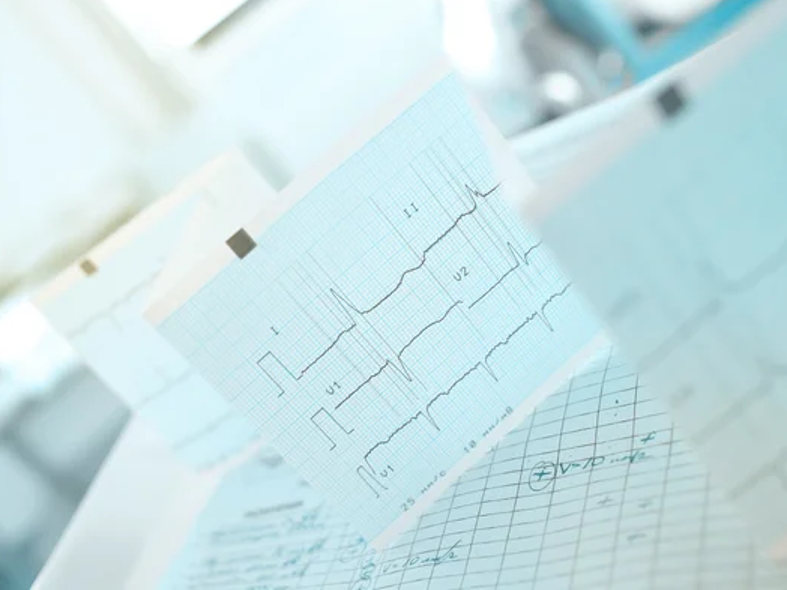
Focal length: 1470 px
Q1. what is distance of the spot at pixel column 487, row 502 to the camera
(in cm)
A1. 35.9 cm

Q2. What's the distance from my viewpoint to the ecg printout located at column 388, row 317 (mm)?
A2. 357 mm

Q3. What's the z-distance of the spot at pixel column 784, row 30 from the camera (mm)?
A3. 273 mm

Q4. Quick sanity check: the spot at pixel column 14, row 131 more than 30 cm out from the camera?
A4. Yes

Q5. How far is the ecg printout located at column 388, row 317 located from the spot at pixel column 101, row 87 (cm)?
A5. 17.5 cm

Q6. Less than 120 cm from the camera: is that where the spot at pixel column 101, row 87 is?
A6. Yes

